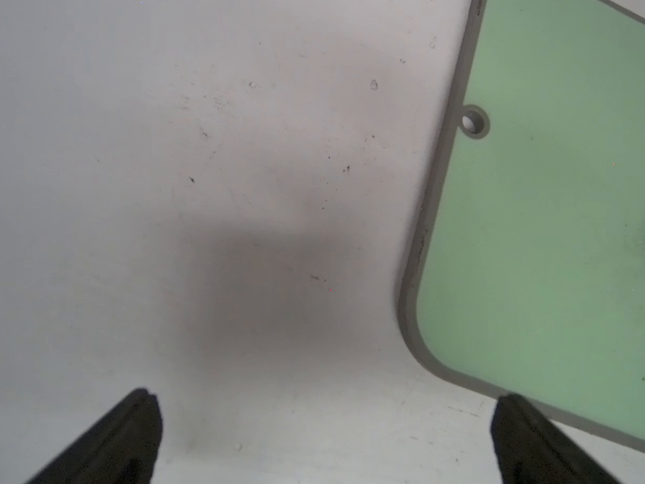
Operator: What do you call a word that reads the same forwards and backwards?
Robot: A word that reads the same both ways is called a palindrome.
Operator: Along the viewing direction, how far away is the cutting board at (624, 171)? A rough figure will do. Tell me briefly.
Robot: About 194 millimetres from the camera.
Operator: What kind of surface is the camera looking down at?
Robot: A worn, whitish flat surface
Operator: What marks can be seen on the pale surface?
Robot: It has small dark specks and faint scratches scattered across it.
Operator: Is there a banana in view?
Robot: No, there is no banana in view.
